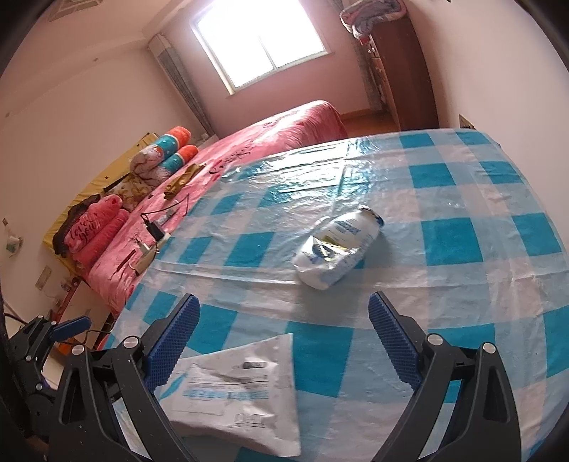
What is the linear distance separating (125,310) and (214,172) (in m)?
0.876

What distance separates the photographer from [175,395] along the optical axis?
12.3cm

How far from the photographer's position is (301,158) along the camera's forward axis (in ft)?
1.337

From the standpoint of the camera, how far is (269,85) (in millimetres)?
2284

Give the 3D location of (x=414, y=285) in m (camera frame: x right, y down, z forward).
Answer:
(0.103, 0.040, 0.152)

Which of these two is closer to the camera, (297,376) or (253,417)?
(253,417)

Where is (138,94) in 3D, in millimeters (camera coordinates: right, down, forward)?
(-2025, -1923, 2006)

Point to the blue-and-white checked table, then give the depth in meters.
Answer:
[444, 284], 0.139 meters

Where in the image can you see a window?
[259, 38]

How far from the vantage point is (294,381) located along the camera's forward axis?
0.137m

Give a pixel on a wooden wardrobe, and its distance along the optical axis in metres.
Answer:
(402,71), 0.981 metres

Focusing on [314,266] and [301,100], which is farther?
[301,100]

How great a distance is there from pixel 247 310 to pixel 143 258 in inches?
24.37

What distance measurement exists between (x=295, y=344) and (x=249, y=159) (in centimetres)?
83.8

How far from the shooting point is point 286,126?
3.570 feet

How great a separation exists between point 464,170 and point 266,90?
2804 millimetres

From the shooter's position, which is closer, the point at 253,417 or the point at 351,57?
the point at 253,417

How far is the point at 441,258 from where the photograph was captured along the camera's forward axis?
0.155 m

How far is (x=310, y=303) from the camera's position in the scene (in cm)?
18.4

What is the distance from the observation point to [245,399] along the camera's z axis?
11.6 centimetres
